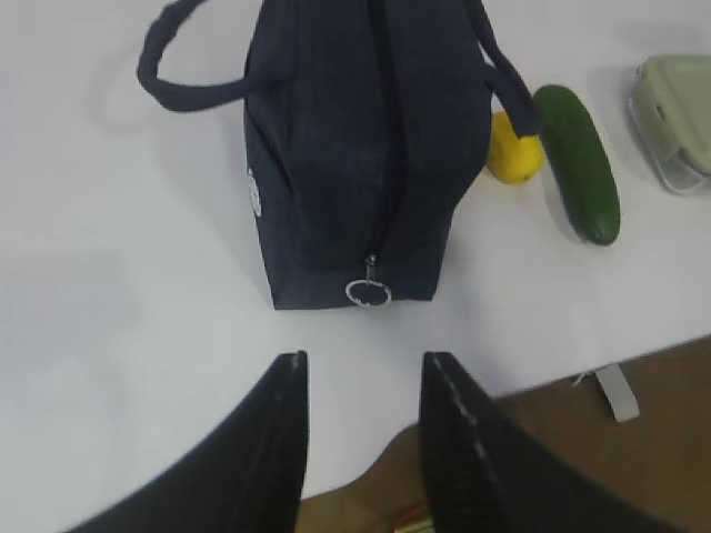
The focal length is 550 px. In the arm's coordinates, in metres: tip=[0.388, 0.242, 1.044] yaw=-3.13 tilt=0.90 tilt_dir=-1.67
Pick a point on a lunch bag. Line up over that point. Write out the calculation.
Lunch bag: at (367, 93)
Where the gripper would land: (301, 512)
Gap right in the picture ≈ 0.013 m
Gap up in the picture ≈ 0.179 m
Picture right, in the arm's axes = (cos(yaw), sin(yaw)) = (cos(-3.13), sin(-3.13)) = (-1.000, -0.012)
Picture up, in the arm's axes = (-sin(yaw), cos(yaw)) = (0.012, -1.000)
Move = gap right · picture right + gap up · picture up = 0.013 · (-1.000, -0.012) + 0.179 · (0.012, -1.000) = (-0.011, -0.179) m
New position = tip + move = (0.388, 0.242) + (-0.011, -0.179) = (0.377, 0.063) m
Distance to move = √((-0.011)² + (-0.179)²) = 0.179 m
Already lined up (within 0.02 m)? 0.179 ≥ 0.02, so no
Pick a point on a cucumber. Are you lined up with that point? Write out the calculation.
Cucumber: at (576, 154)
Where the gripper would land: (301, 512)
Gap right in the picture ≈ 0.224 m
Gap up in the picture ≈ 0.286 m
Picture right, in the arm's axes = (cos(yaw), sin(yaw)) = (cos(-3.13), sin(-3.13)) = (-1.000, -0.012)
Picture up, in the arm's axes = (-sin(yaw), cos(yaw)) = (0.012, -1.000)
Move = gap right · picture right + gap up · picture up = 0.224 · (-1.000, -0.012) + 0.286 · (0.012, -1.000) = (-0.221, -0.289) m
New position = tip + move = (0.388, 0.242) + (-0.221, -0.289) = (0.167, -0.047) m
Distance to move = √((-0.221)² + (-0.289)²) = 0.364 m
Lined up (within 0.02 m)? 0.364 ≥ 0.02, so no
